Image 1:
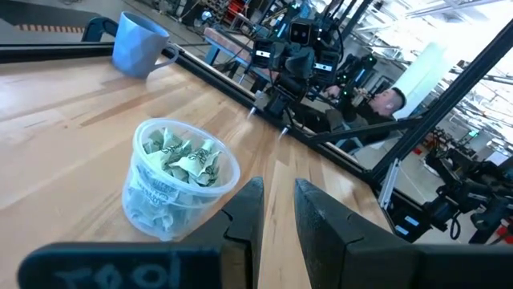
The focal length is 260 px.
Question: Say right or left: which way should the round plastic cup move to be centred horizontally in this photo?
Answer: Right.

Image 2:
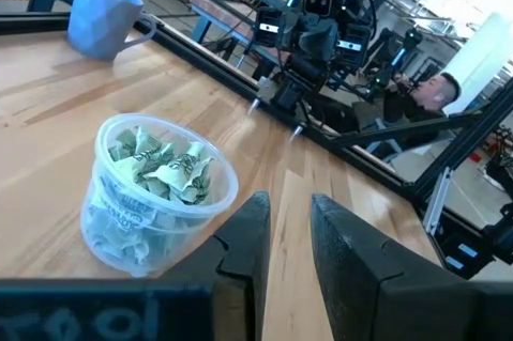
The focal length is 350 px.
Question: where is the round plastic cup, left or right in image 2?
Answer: Left.

